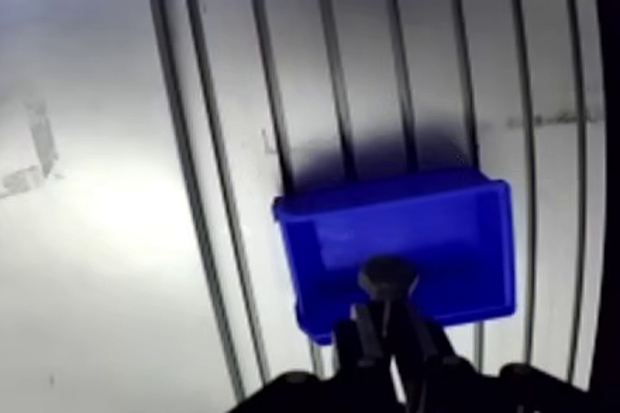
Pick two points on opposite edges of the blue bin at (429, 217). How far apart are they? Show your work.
True span ≈ 16.9 cm
Opposite edges: (291, 270), (512, 236)
Apparent span = √((512 - 291)² + (270 - 236)²) = 224 px
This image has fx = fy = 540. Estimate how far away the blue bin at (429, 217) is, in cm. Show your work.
Distance = focal length × true span / apparent span = 540 × 16.9 / 224 = 40.7 cm
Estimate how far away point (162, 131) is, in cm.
40.4
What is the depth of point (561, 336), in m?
0.465
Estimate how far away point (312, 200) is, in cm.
39.6
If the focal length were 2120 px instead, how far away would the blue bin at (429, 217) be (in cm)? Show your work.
Distance = focal length × true span / apparent span = 2120 × 16.9 / 224 = 159.9 cm
